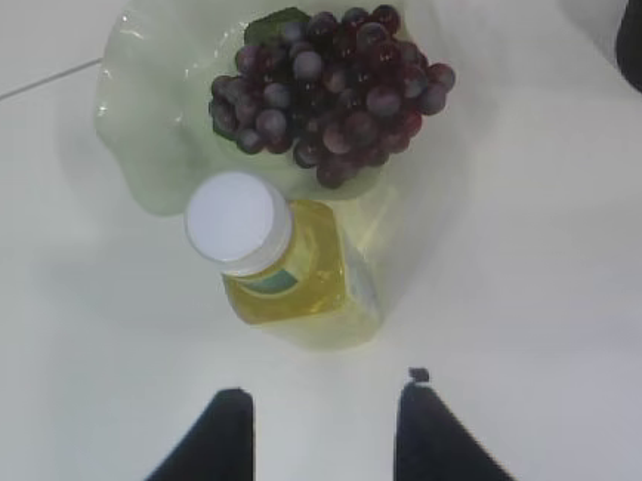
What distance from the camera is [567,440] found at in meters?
0.422

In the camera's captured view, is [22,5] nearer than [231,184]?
No

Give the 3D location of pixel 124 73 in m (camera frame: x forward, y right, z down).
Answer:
(0.513, -0.138, -0.118)

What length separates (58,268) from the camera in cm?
53.3

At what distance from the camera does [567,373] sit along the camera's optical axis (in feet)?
1.418

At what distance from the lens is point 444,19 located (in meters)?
0.517

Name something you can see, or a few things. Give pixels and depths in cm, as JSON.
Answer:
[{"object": "bottle", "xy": [287, 264], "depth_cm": 31.1}]

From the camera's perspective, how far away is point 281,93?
1.495ft

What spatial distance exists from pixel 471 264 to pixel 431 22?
7.03 inches

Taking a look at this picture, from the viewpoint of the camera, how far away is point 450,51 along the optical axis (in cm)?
50.9

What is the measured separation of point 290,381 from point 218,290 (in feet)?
0.268

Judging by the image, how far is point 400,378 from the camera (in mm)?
454

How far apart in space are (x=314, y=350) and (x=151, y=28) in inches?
10.04

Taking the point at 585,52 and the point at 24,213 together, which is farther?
the point at 24,213

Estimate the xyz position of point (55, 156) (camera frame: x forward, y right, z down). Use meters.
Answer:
(0.561, -0.205, -0.065)

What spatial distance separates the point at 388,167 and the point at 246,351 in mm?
156

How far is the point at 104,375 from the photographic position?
19.74 inches
